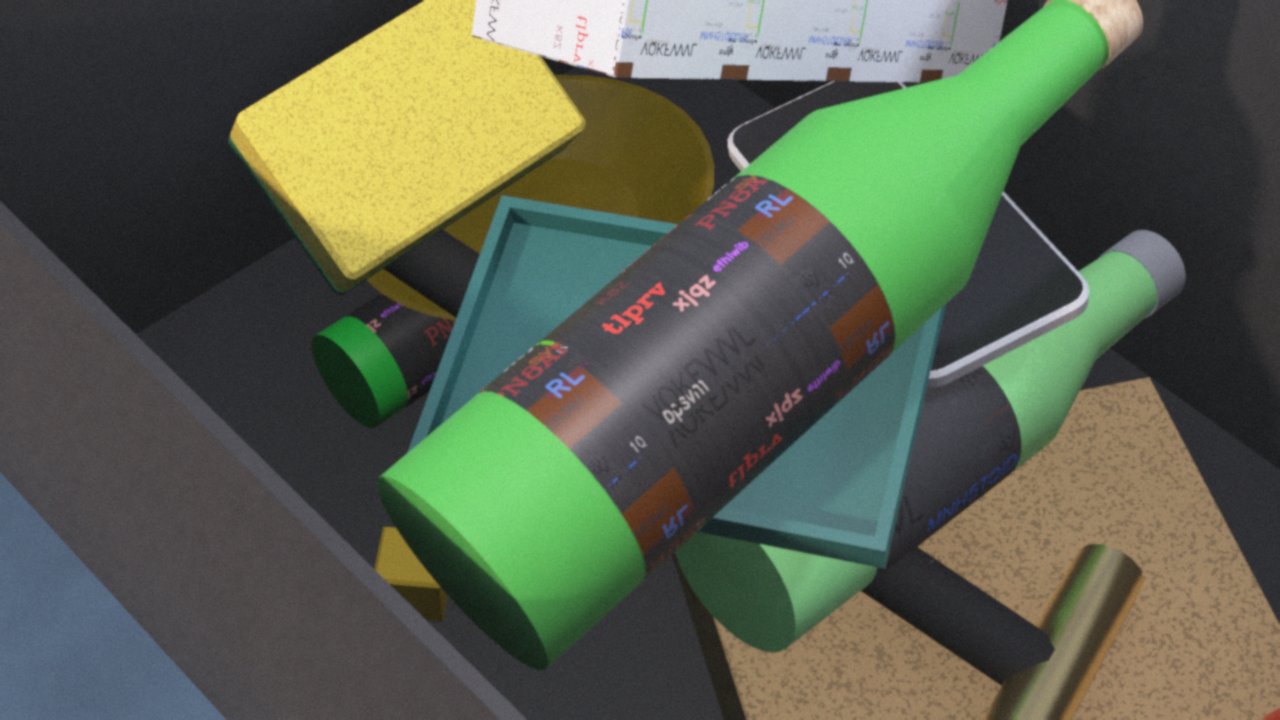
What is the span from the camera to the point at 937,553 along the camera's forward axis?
800 millimetres

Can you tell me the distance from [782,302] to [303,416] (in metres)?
0.325

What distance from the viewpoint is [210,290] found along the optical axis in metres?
0.939

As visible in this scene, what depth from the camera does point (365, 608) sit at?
0.590m

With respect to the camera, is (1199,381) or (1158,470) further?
(1199,381)

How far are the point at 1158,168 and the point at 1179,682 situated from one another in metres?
0.208

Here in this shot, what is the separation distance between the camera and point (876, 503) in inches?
26.87

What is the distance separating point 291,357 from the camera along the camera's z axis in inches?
36.00

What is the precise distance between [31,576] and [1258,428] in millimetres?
508

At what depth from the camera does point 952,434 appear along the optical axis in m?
0.725

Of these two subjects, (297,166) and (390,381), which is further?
(390,381)

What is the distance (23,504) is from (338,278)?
0.211 meters

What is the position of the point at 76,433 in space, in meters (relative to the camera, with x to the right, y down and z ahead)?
(-0.198, 0.026, 0.739)

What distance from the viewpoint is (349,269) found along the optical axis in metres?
0.733

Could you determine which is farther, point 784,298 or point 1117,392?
point 1117,392

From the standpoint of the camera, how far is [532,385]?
0.618 m

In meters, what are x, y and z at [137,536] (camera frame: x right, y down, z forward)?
(-0.180, 0.063, 0.752)
